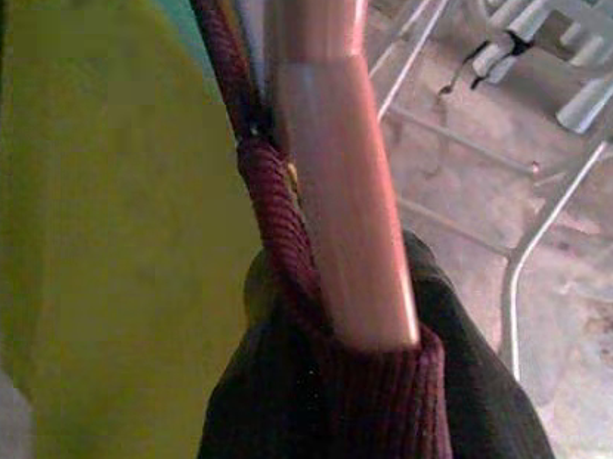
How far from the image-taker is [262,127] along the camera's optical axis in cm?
6.8

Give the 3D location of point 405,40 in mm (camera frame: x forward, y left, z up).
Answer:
(890, -149, 286)

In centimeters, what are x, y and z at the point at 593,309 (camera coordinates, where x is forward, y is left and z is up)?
(119.1, -57.1, -15.8)

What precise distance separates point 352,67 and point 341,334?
26mm

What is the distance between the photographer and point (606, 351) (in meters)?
1.143

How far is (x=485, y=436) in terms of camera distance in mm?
60

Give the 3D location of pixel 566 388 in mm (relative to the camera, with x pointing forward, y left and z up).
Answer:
(1068, -463, -284)

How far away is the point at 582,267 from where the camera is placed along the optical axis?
1.242 m

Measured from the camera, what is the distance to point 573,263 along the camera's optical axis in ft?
4.064

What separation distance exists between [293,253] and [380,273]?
0.041 ft

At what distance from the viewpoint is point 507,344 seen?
39.69 inches

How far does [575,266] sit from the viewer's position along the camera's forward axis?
123.8 centimetres

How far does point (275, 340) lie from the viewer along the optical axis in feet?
0.212

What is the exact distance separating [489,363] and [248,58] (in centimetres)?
4.6

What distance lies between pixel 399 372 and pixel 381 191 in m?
0.017

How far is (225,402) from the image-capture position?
0.064 m
